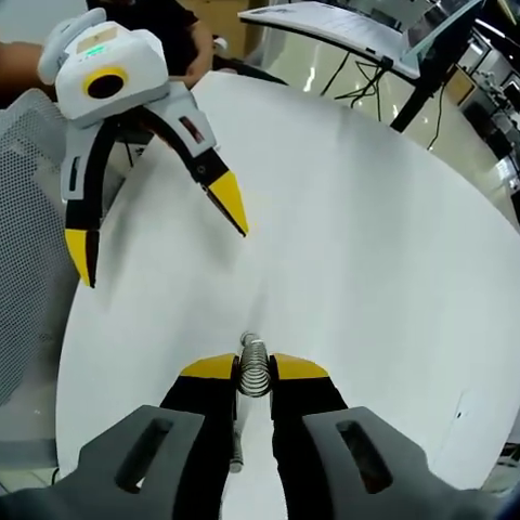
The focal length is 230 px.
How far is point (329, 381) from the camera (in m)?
0.075
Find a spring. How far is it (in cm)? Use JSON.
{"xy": [255, 378], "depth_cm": 9.5}
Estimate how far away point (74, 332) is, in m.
0.188
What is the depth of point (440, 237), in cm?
26.0
